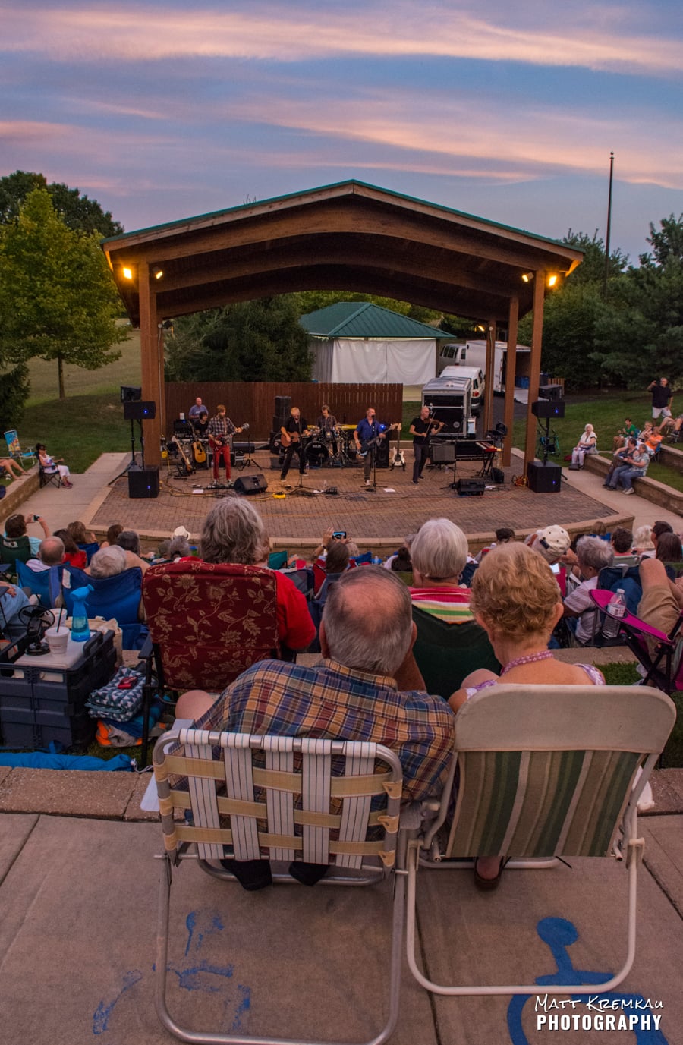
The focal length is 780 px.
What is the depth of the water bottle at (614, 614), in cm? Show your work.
Endpoints: (619, 589), (610, 639)
Real span ≈ 29.4 cm
Span in pixels = sqrt((619 - 610)^2 + (639 - 589)^2) = 51 px
Distance from the camera = focal length * real span / span in pixels = 780 * 29.4 / 51 = 449.6 cm
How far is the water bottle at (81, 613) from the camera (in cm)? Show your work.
Endpoints: (80, 586), (79, 642)
Real span ≈ 27.6 cm
Span in pixels = sqrt((80 - 79)^2 + (642 - 586)^2) = 56 px
Distance from the camera = focal length * real span / span in pixels = 780 * 27.6 / 56 = 384.4 cm
